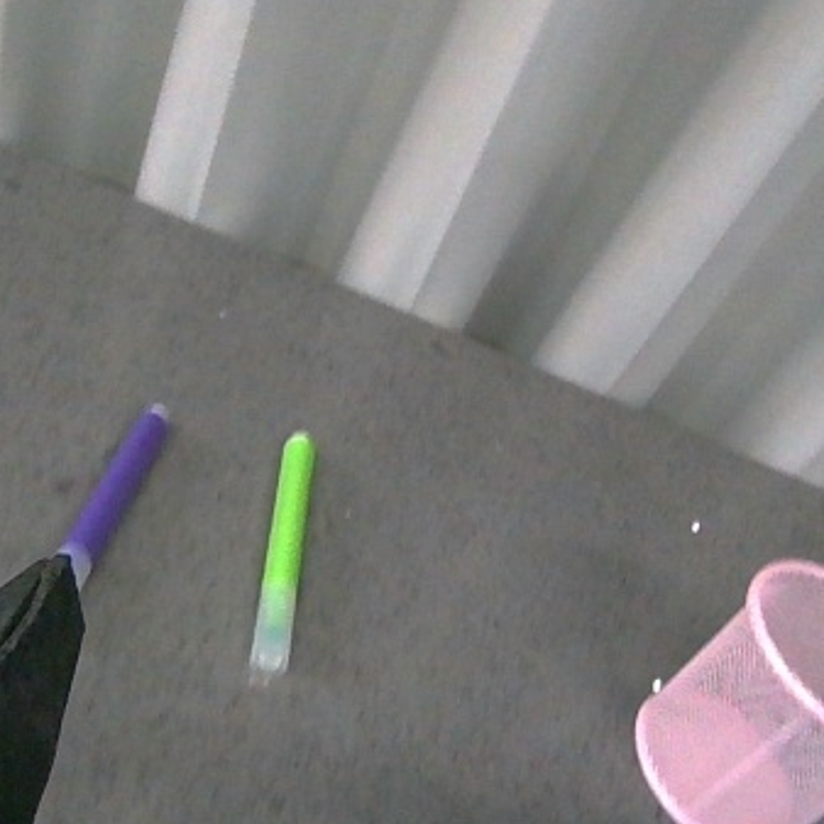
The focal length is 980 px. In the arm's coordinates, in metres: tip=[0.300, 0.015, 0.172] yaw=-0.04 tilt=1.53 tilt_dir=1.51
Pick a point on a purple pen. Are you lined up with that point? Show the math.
Purple pen: at (138, 453)
Spot straight below the gripper: below the image
Gap right in the image ≈ -0.043 m
Gap up in the image ≈ 0.288 m
Image right, in the arm's axes = (cos(yaw), sin(yaw)) = (cos(-0.04), sin(-0.04)) = (0.999, -0.040)
Image up, in the arm's axes = (-sin(yaw), cos(yaw)) = (0.040, 0.999)
Move = gap right × image right + gap up × image up = -0.043 × (0.999, -0.040) + 0.288 × (0.040, 0.999) = (-0.031, 0.289) m
New position = tip + move = (0.300, 0.015) + (-0.031, 0.289) = (0.269, 0.304) m
Length of the move = √((-0.031)² + 0.289²) = 0.291 m
Lined up (within 0.02 m)? 0.291 ≥ 0.02, so no
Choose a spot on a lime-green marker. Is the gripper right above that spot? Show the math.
Lime-green marker: at (284, 551)
Spot straight below the gripper: below the image
Gap right in the image ≈ 0.030 m
Gap up in the image ≈ 0.247 m
Image right, in the arm's axes = (cos(yaw), sin(yaw)) = (cos(-0.04), sin(-0.04)) = (0.999, -0.040)
Image up, in the arm's axes = (-sin(yaw), cos(yaw)) = (0.040, 0.999)
Move = gap right × image right + gap up × image up = 0.030 × (0.999, -0.040) + 0.247 × (0.040, 0.999) = (0.040, 0.246) m
New position = tip + move = (0.300, 0.015) + (0.040, 0.246) = (0.340, 0.261) m
Length of the move = √(0.040² + 0.246²) = 0.249 m
Lined up (within 0.02 m)? 0.249 ≥ 0.02, so no
